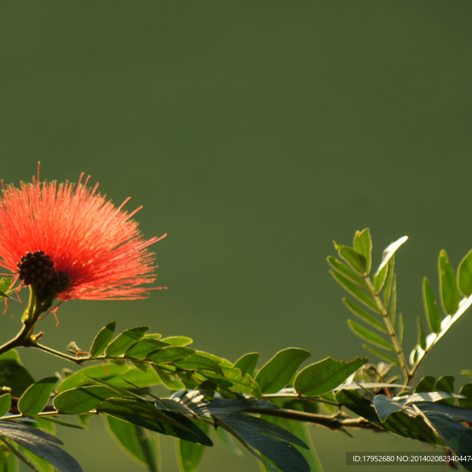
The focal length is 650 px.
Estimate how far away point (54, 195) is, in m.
0.191
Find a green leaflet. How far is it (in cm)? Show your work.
Location: (325, 375)
Opposite edges: (294, 387), (368, 359)
Span in pixels = sqrt((368 - 294)^2 + (387 - 359)^2) = 79 px
True span ≈ 2.2 cm
Distance from the camera = focal length * true span / span in pixels = 650 * 2.2 / 79 = 18.1 cm
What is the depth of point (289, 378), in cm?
18.2
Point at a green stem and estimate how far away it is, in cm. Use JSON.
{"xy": [9, 346], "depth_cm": 17.4}
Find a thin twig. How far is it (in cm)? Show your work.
Location: (389, 328)
Opposite edges: (368, 275), (409, 377)
Span in pixels = sqrt((409 - 368)^2 + (377 - 275)^2) = 110 px
True span ≈ 3.4 cm
Distance from the camera = focal length * true span / span in pixels = 650 * 3.4 / 110 = 20.1 cm
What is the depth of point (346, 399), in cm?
17.6
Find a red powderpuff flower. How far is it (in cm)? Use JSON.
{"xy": [63, 240], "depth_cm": 18.6}
